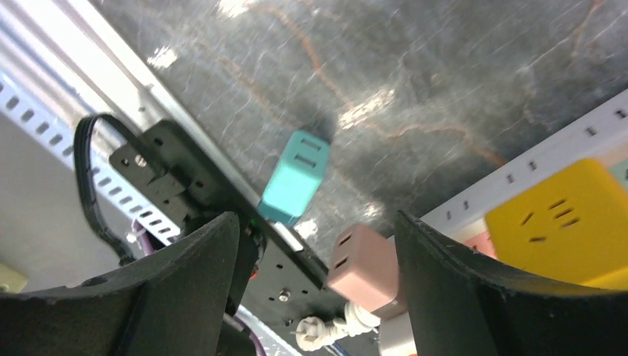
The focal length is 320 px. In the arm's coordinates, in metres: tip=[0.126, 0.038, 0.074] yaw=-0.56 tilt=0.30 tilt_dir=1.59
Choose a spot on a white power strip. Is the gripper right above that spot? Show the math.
White power strip: pixel (594, 136)
Going straight down, the gripper lands at: (327, 169)
Offset right in the picture ≈ 0.128 m
Offset up in the picture ≈ 0.029 m
Picture right, in the arm's axes = (cos(yaw), sin(yaw)) = (cos(-0.56), sin(-0.56)) = (0.847, -0.531)
Picture up, in the arm's axes = (-sin(yaw), cos(yaw)) = (0.531, 0.847)
Move = offset right * picture right + offset up * picture up = 0.128 * (0.847, -0.531) + 0.029 * (0.531, 0.847) = (0.124, -0.043) m
Goal = tip + move = (0.126, 0.038) + (0.124, -0.043) = (0.250, -0.005) m
Length of the move = sqrt(0.124^2 + (-0.043)^2) = 0.131 m
Lined up (within 0.02 m)? 0.131 >= 0.02, so no
